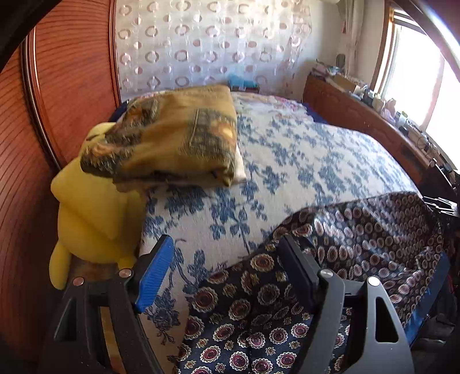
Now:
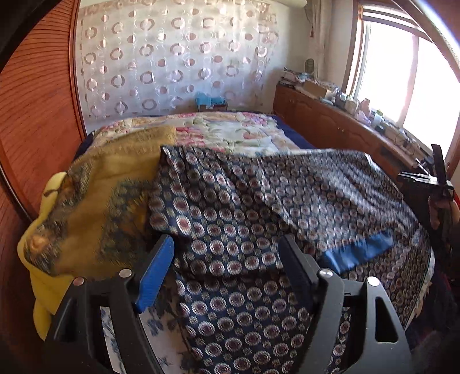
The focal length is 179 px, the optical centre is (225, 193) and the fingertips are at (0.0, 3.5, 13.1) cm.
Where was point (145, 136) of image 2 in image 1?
[206, 89]
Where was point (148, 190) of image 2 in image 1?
[225, 117]
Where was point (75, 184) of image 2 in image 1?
[145, 112]
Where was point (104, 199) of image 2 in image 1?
[185, 116]
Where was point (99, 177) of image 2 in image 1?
[172, 107]
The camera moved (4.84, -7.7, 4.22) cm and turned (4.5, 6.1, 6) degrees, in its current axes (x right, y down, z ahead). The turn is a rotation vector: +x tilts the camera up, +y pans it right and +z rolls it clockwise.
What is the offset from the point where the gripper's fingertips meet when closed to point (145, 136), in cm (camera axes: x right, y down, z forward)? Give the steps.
Match in image 1: (206, 89)
Lens distortion: too large to triangulate
Estimated depth ≈ 27.6 cm
Right of the camera ≈ -14.0 cm
Down from the camera ≈ -9.9 cm
From the fingertips = (right, down, depth) − fingertips = (-14.0, -9.9, 27.6) − (0.0, 3.5, 13.1) = (-14.0, -13.4, 14.5) cm
If I closed now, would that point be between the fingertips? no
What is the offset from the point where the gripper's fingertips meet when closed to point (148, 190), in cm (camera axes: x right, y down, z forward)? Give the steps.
Match in image 1: (225, 117)
Lens distortion: too large to triangulate
Estimated depth ≈ 17.6 cm
Right of the camera ≈ -8.2 cm
Down from the camera ≈ -0.4 cm
From the fingertips = (right, down, depth) − fingertips = (-8.2, -0.4, 17.6) − (0.0, 3.5, 13.1) = (-8.2, -3.9, 4.5) cm
If I closed now, would that point be between the fingertips? no
